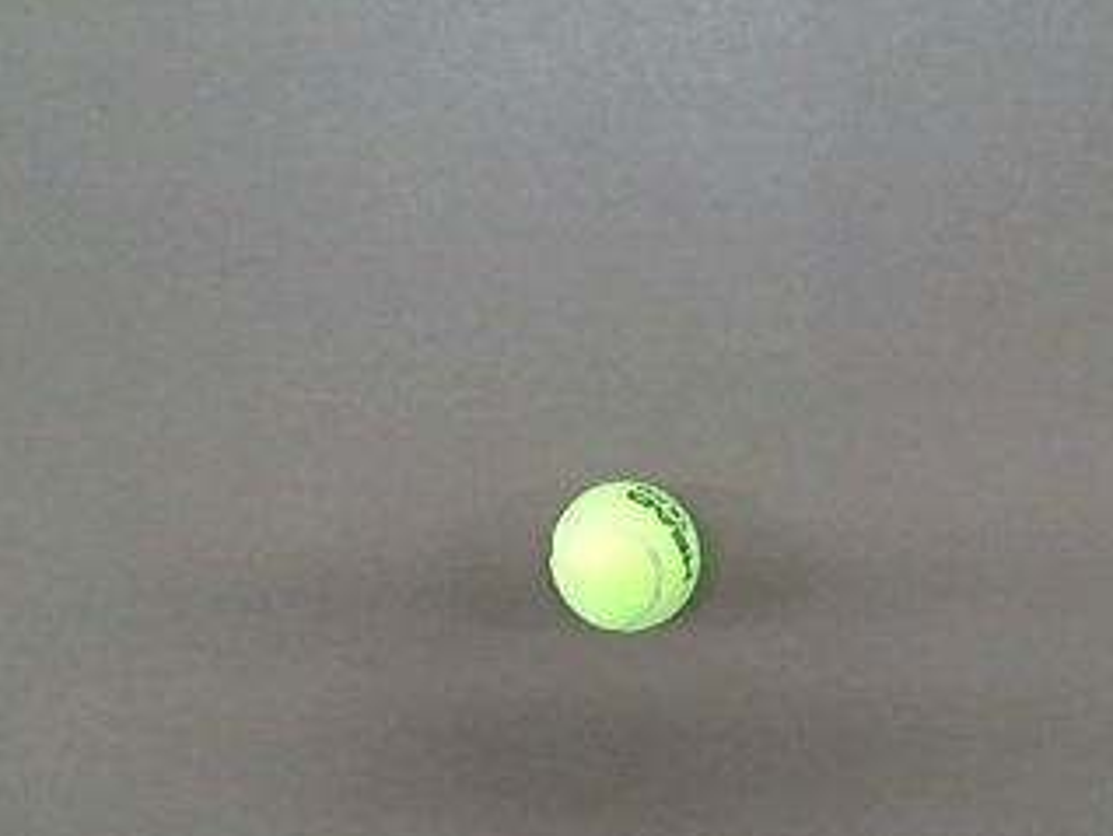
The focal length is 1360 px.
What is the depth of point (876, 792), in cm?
65.5
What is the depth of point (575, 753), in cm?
65.5
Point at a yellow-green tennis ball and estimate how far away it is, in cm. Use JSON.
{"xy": [628, 547], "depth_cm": 58.1}
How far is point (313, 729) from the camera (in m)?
0.655
